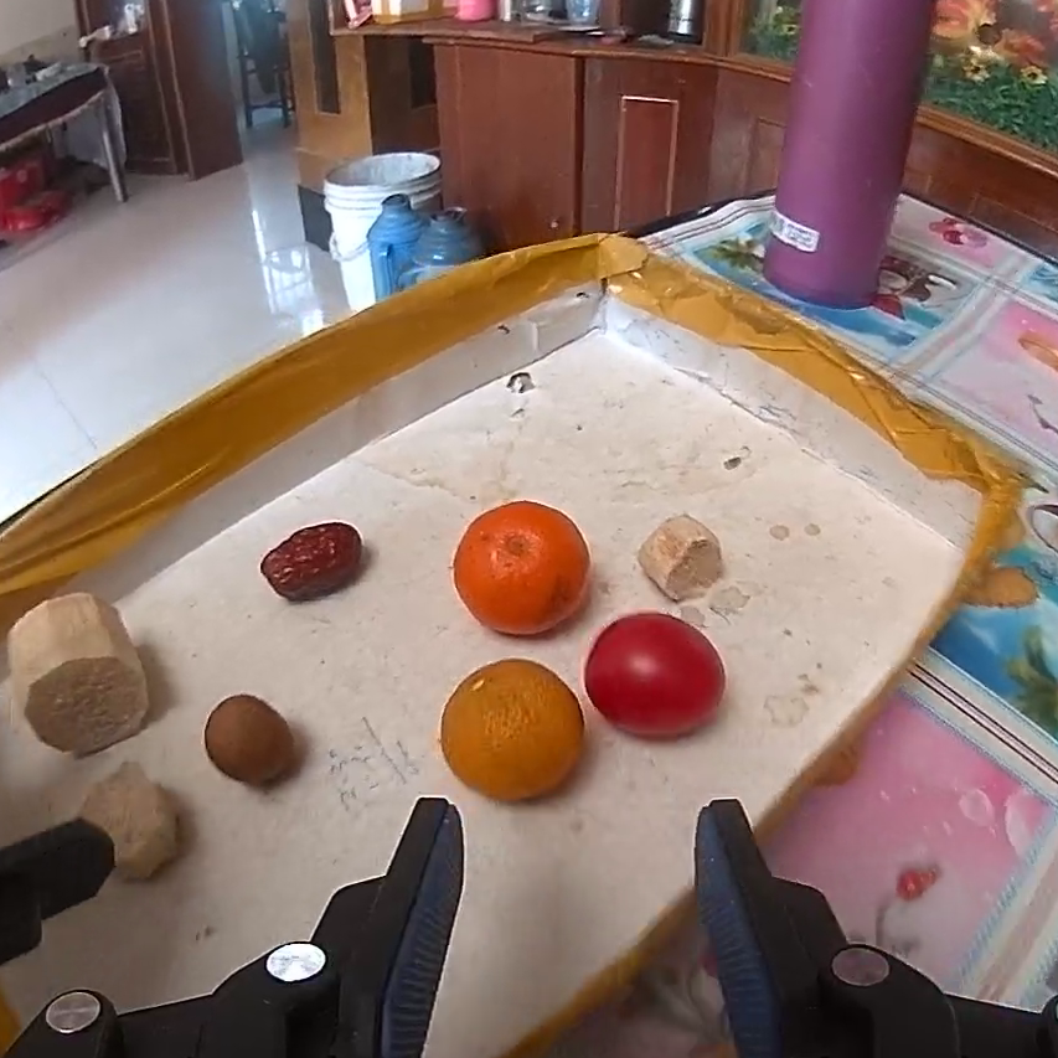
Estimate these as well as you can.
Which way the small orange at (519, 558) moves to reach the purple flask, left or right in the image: right.
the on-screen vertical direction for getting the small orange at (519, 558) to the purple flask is up
